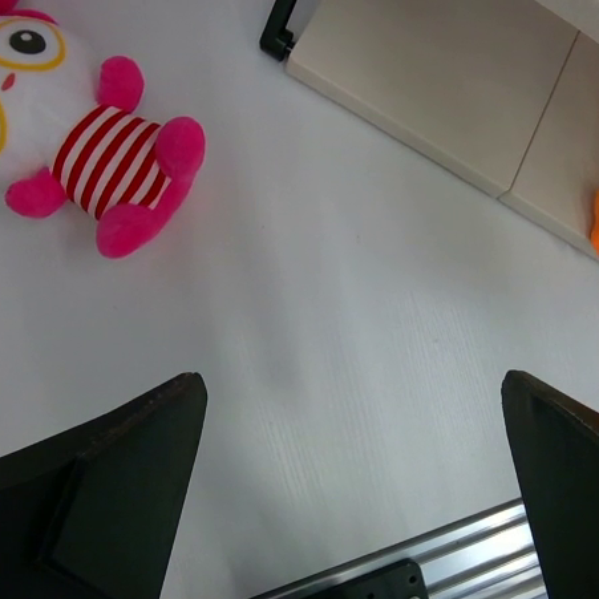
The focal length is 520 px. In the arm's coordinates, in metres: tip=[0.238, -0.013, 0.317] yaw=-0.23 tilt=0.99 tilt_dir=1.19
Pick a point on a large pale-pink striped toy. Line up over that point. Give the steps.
Large pale-pink striped toy: pixel (17, 109)
Where the gripper would land: (274, 378)
Offset right in the image ≈ -0.179 m
Offset up in the image ≈ 0.178 m
Image right, in the arm's axes = (cos(yaw), sin(yaw)) = (cos(-0.23), sin(-0.23)) = (0.974, -0.228)
Image up, in the arm's axes = (-sin(yaw), cos(yaw)) = (0.228, 0.974)
Move = offset right · image right + offset up · image up = -0.179 · (0.974, -0.228) + 0.178 · (0.228, 0.974) = (-0.134, 0.214) m
Target = tip + move = (0.238, -0.013) + (-0.134, 0.214) = (0.104, 0.201) m
Distance to move = √((-0.134)² + 0.214²) = 0.252 m
Lined up to begin with (within 0.02 m)? 0.252 ≥ 0.02, so no
